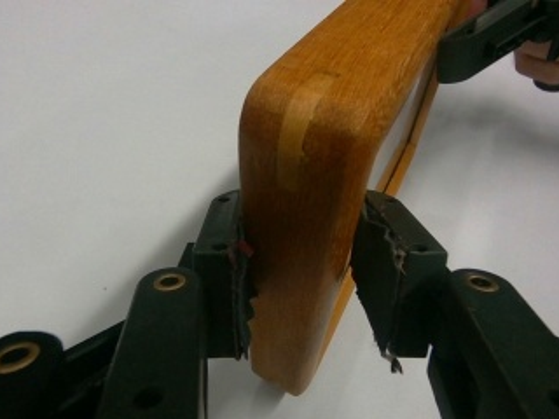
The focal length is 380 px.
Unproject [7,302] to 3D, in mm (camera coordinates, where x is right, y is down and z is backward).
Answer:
(-111, 38, -149)

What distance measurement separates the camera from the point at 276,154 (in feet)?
0.232

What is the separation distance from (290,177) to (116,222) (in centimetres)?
13.9

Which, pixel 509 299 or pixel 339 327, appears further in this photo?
pixel 339 327

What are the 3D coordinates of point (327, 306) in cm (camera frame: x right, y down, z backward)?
(1.1, 2.3, -9.2)

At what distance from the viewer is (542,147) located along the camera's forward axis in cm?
29.2

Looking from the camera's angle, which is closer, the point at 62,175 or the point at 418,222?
the point at 418,222

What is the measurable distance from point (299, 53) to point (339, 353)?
0.423 feet

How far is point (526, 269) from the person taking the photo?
212 mm

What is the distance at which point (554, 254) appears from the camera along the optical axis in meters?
0.223

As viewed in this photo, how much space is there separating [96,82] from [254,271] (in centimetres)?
21.7

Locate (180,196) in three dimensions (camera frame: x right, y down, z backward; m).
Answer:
(-0.053, -0.007, -0.201)

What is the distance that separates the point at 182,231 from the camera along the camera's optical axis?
0.187 metres

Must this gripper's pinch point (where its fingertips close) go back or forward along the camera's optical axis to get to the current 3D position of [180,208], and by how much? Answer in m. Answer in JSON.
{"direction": "forward", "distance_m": 0.083}

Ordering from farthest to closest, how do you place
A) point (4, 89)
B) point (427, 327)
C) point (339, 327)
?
point (4, 89)
point (339, 327)
point (427, 327)

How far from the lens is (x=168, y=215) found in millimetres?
191

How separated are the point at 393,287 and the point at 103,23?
0.316 m

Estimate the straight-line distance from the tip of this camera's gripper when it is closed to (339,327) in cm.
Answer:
7.7

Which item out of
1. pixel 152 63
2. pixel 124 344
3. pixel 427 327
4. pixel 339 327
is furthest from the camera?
pixel 152 63

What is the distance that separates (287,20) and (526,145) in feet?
0.760

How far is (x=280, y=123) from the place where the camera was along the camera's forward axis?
0.223 ft

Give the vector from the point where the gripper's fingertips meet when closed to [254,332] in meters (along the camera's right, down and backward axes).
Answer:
(-0.014, 0.028, 0.006)

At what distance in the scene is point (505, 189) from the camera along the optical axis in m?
0.252

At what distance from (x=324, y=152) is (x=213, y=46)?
27.1 cm

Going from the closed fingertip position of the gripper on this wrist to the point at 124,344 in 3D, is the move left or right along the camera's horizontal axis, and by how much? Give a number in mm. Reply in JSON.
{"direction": "left", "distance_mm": 29}

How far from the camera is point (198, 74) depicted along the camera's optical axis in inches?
10.75

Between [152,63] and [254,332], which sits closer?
[254,332]
